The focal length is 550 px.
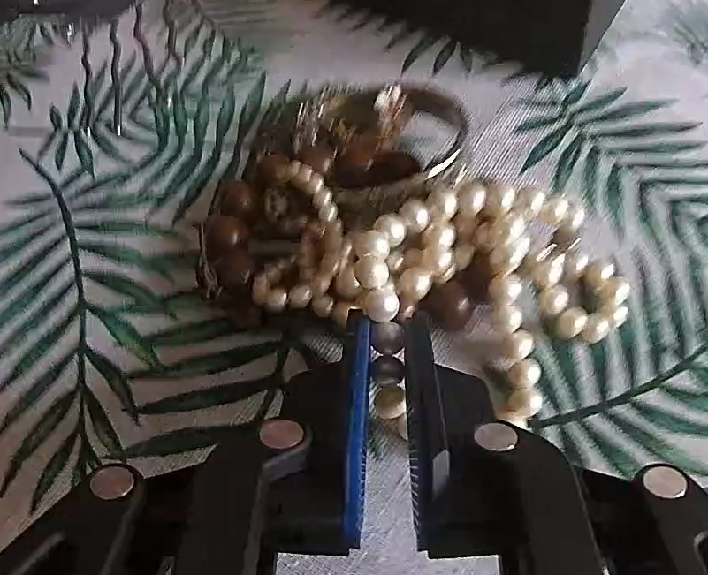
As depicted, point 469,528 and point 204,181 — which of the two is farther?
point 204,181

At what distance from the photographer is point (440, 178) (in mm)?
139

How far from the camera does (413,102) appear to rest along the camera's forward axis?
175 millimetres

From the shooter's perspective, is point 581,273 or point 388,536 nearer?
point 388,536

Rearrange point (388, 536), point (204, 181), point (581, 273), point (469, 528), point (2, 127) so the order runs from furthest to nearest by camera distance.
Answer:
point (2, 127) → point (204, 181) → point (581, 273) → point (388, 536) → point (469, 528)

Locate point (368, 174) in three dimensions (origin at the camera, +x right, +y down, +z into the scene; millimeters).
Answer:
(4, -33, 155)

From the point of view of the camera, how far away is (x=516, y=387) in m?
0.132

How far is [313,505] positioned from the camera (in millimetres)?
76

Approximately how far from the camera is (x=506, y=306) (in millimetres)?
135

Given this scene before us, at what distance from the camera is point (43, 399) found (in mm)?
137

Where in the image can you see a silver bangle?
[435,121]

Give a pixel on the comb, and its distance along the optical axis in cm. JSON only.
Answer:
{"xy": [150, 40], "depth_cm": 23.1}

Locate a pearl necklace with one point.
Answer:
(461, 253)

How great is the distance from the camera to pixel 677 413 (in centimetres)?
12.2

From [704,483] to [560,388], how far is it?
0.048 meters

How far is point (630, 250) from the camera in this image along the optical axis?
15.0 cm

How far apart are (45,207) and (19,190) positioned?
2.0 cm

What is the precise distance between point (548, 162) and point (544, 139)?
0.44 inches

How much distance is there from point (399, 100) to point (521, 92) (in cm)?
5.4

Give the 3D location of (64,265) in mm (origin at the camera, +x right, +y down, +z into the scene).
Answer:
(-96, -4, 162)
